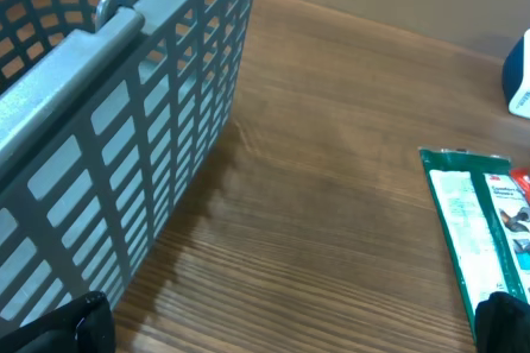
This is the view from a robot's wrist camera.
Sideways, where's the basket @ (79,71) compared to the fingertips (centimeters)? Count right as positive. -7.5
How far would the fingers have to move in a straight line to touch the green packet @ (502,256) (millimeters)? 407
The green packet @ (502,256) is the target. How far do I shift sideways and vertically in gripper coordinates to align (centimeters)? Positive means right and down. 22.5, 19.7
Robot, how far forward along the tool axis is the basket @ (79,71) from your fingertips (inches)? 2.5
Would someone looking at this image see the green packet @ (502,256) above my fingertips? yes
